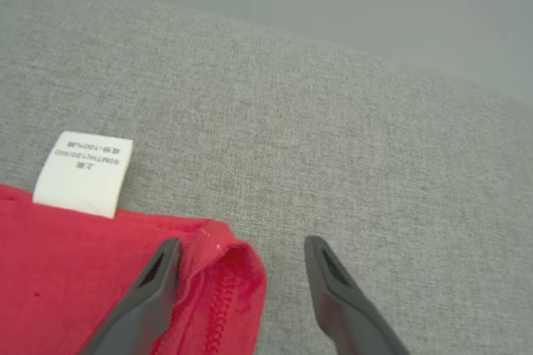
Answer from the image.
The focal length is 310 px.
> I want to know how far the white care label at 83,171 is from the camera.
around 10.9 cm
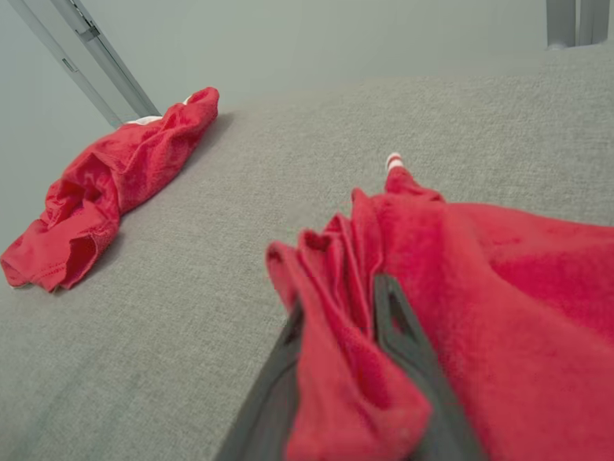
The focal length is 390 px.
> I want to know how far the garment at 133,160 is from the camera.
around 34.9 cm
